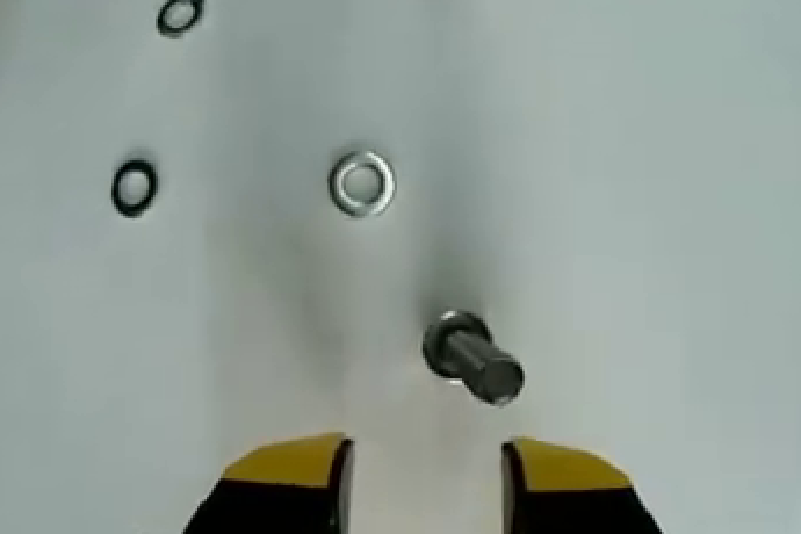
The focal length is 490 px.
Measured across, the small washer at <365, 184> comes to 1.9 centimetres.
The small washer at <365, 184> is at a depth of 14.2 centimetres.
